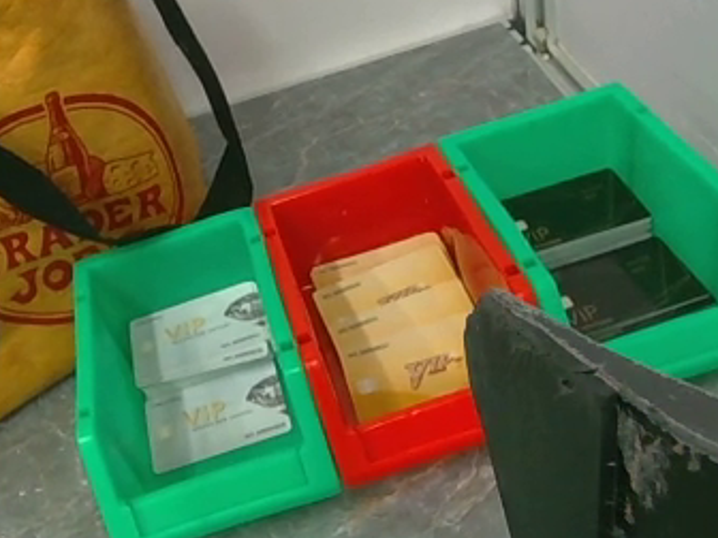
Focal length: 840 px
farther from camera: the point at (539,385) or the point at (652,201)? The point at (652,201)
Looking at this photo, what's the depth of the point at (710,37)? 21.1 inches
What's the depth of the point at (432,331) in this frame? 20.0 inches
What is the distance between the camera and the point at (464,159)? 20.2 inches
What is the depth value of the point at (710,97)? 21.9 inches
